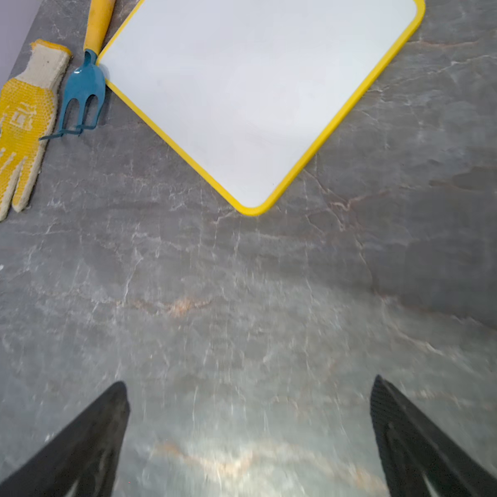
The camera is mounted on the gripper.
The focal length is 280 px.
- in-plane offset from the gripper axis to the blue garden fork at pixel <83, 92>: 0.198 meters left, 0.090 meters up
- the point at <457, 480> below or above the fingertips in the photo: below
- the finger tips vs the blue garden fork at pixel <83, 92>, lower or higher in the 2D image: lower
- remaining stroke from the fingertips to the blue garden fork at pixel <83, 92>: 0.307 meters
